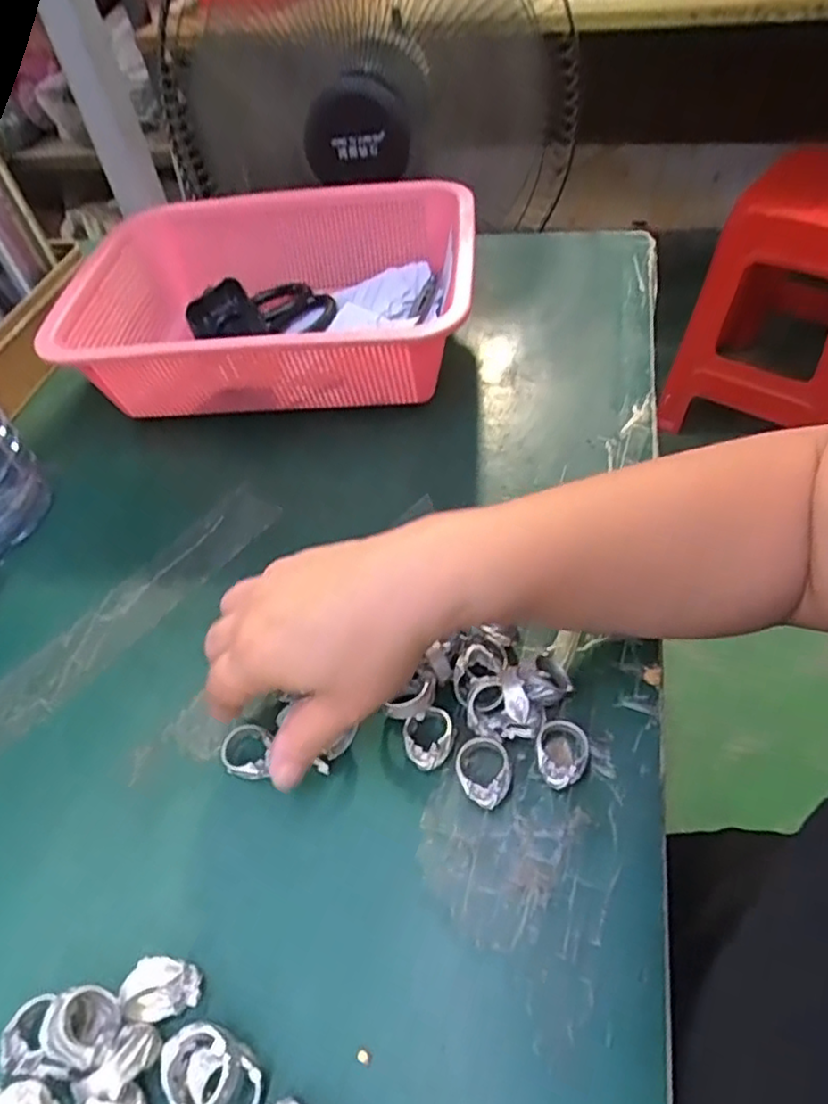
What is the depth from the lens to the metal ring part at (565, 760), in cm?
31.2
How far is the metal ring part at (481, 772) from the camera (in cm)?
31.2
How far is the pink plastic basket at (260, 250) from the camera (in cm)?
52.7
